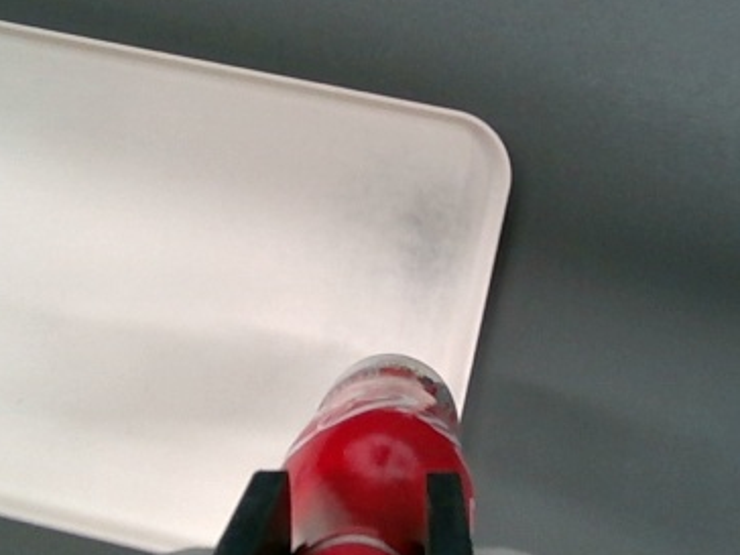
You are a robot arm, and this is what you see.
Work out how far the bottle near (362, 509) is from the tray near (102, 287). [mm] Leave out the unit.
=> 322
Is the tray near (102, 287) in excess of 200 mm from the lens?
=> Yes
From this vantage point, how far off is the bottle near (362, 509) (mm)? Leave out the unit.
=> 160
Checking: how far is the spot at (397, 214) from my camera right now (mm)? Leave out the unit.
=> 425
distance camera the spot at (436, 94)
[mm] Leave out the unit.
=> 420
